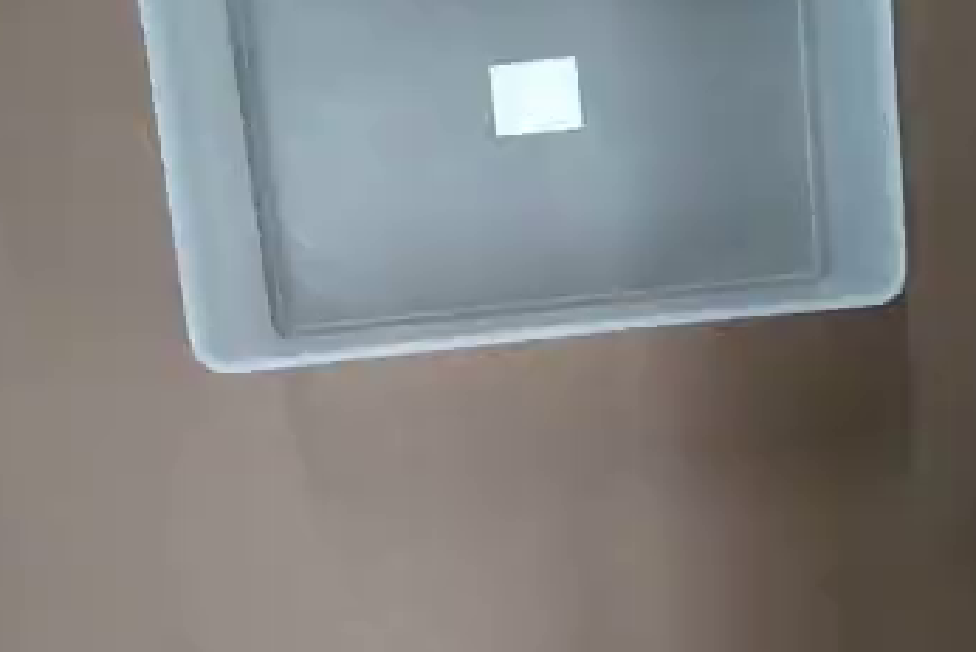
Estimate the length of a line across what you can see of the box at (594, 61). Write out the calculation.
True size ~ 32.7 cm
Edges: (152, 85), (890, 46)
Size in the image = sqrt((890 - 152)**2 + (85 - 46)**2) = 739 px
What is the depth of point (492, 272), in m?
0.588
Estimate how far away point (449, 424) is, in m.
0.598
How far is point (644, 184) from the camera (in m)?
0.581
